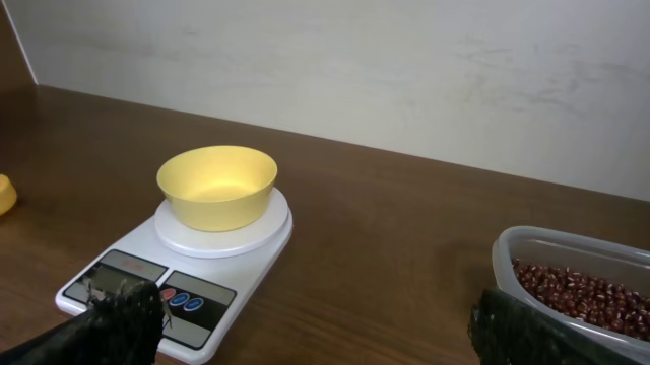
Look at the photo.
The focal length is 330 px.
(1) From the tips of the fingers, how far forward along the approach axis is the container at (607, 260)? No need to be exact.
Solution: Something like 16cm.
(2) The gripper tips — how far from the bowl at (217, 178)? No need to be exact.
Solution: My estimate: 33cm.
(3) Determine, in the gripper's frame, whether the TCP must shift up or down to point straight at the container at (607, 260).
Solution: Move the gripper down.
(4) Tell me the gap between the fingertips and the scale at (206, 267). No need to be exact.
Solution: Estimated at 24cm.
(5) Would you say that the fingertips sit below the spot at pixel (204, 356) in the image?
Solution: No.
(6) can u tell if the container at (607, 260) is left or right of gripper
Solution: The container at (607, 260)? right.
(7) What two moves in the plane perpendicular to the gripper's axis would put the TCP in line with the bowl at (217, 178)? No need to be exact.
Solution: The gripper should go 13cm left and 9cm down.
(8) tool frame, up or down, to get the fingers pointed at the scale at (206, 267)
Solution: Go down.
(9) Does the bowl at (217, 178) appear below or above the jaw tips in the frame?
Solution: In the frame, the bowl at (217, 178) is above the jaw tips.
